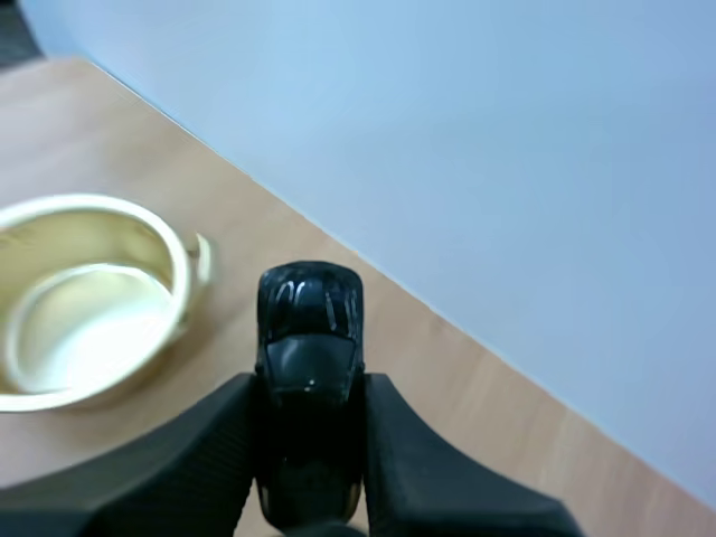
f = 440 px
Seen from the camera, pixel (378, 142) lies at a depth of 31.2 cm.
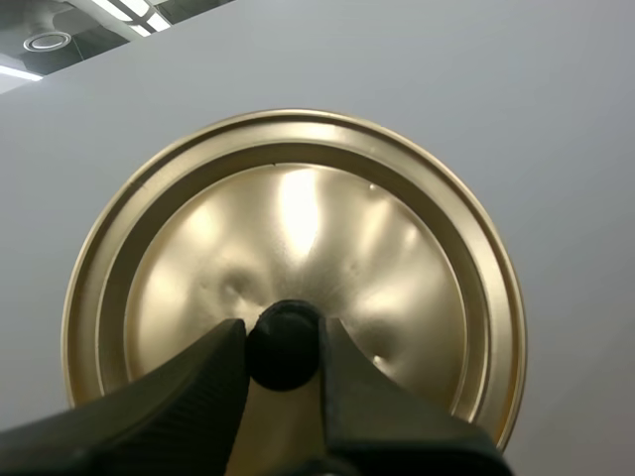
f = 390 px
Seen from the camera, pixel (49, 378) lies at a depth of 41.6 cm.
